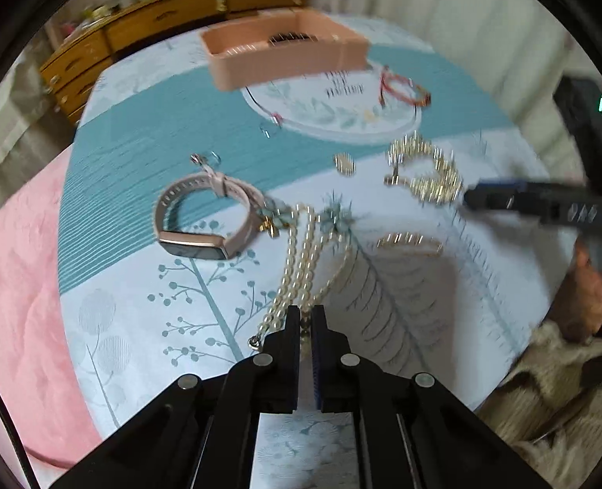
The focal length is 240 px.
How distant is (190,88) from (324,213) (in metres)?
0.214

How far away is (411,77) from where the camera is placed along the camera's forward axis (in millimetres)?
253

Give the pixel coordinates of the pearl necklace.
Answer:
(302, 257)

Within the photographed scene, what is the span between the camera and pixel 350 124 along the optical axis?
0.649ft

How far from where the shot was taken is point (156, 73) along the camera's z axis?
22.6 centimetres

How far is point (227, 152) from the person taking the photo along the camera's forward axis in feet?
0.578

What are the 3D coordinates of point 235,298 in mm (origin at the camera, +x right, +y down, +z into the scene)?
(-40, 32, 140)

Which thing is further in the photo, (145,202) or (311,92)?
(311,92)

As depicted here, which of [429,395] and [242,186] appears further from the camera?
[242,186]

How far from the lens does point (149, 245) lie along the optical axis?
0.479ft

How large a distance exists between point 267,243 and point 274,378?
0.093 meters

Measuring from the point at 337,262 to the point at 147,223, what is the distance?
0.457 feet

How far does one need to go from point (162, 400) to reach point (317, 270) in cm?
11.4

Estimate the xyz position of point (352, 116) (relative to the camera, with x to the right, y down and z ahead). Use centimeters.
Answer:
(4.8, -12.2, 20.2)

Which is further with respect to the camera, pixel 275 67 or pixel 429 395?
pixel 275 67

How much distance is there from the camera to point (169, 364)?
0.395 ft

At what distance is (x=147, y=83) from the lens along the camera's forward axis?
0.710 feet

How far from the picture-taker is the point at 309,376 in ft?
0.414
